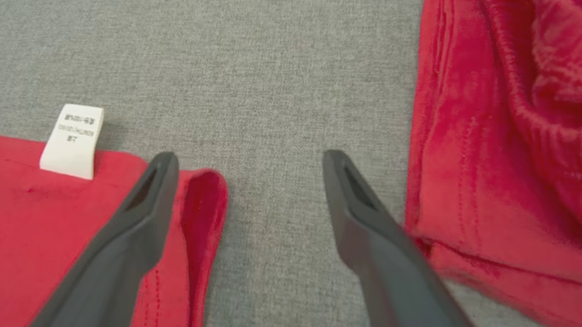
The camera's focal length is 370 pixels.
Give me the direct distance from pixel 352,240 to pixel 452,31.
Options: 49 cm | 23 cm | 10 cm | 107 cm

10 cm

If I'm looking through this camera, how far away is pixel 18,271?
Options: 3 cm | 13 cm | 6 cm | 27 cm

13 cm

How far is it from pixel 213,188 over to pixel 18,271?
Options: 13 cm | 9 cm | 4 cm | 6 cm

9 cm

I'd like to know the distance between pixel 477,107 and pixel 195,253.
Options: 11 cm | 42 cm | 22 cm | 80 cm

11 cm

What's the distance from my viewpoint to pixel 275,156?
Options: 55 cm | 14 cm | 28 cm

14 cm

